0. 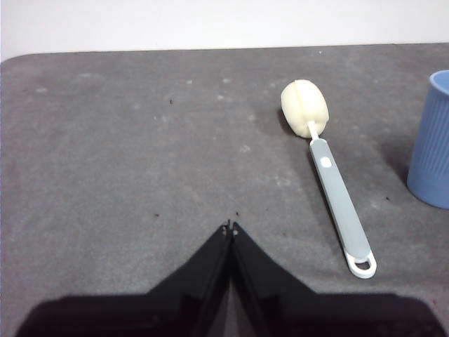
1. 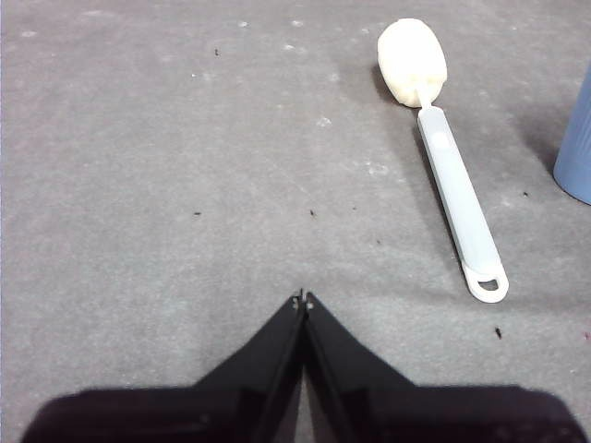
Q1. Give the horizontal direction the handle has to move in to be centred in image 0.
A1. left

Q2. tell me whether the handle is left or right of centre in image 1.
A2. right

